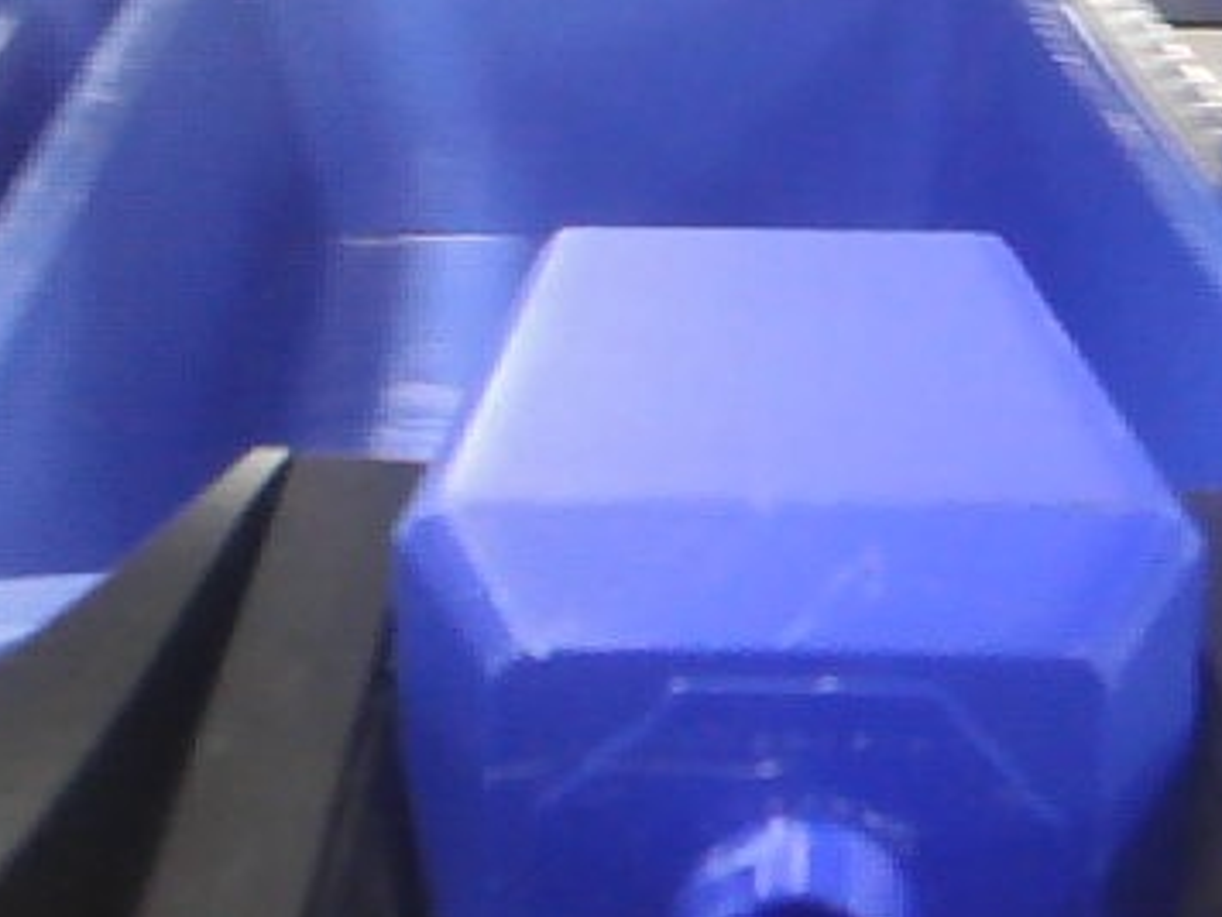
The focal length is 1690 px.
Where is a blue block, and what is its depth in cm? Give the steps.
Position in the image: (801, 571)
Opposite edges: (402, 673), (1192, 679)
Size in pixels = sqrt((1192 - 402)^2 + (679 - 673)^2) = 790 px
True size: about 4.2 cm
Depth = focal length * true size / size in pixels = 1690 * 4.2 / 790 = 9.0 cm
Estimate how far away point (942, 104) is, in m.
0.782
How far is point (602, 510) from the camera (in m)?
0.090
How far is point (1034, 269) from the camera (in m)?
0.646
